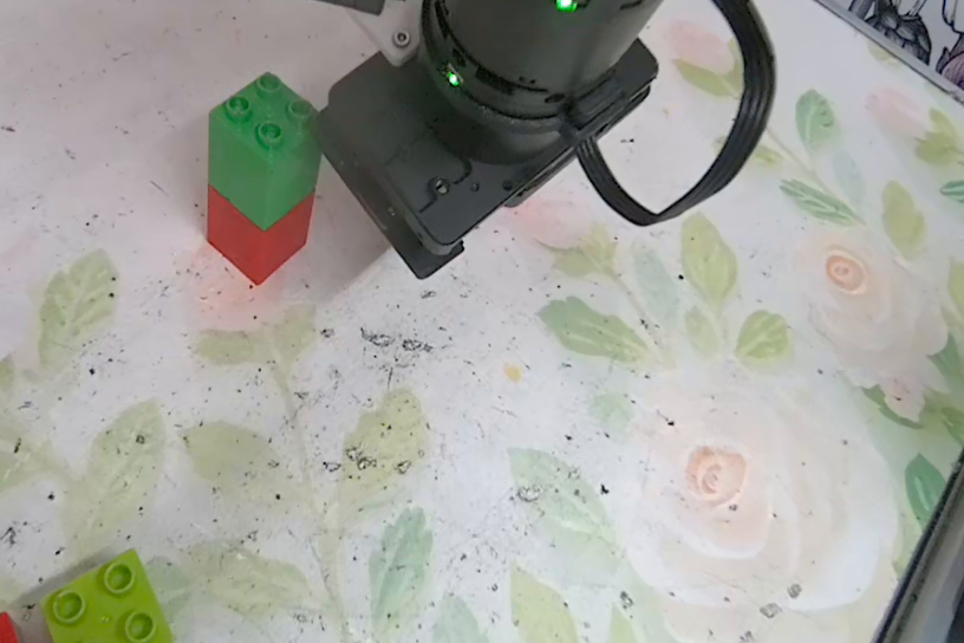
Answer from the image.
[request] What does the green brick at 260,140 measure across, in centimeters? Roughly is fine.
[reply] 5 cm
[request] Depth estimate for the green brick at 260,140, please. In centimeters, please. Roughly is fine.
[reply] 29 cm
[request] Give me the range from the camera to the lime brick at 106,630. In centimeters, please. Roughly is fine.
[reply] 24 cm
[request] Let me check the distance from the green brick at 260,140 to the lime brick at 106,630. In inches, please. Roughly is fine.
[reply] 6 in
